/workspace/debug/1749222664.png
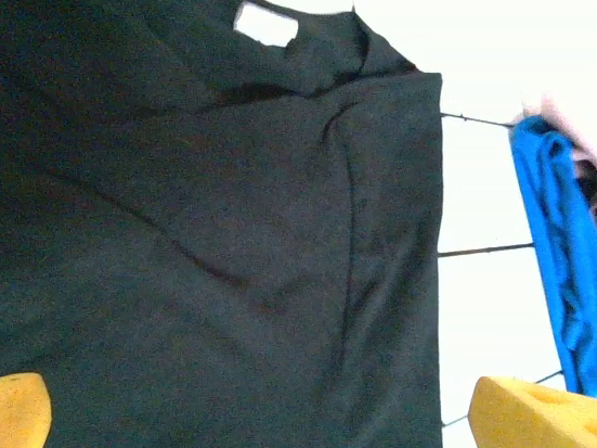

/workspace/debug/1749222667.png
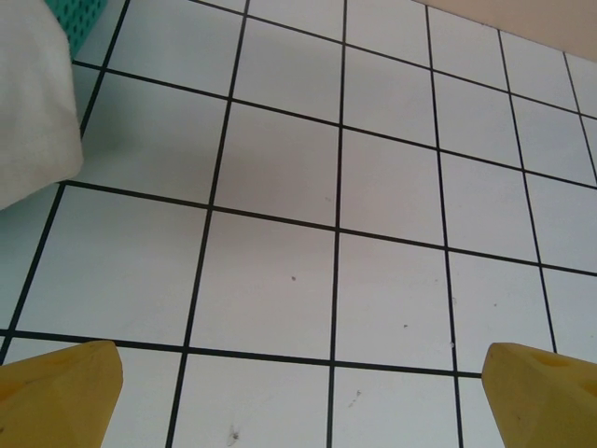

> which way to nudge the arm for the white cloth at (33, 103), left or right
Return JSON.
{"result": "left"}
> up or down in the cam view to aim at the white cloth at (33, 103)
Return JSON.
{"result": "up"}
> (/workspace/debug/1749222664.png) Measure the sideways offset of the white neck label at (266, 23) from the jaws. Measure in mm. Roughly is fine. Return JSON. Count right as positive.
{"right_mm": 5}
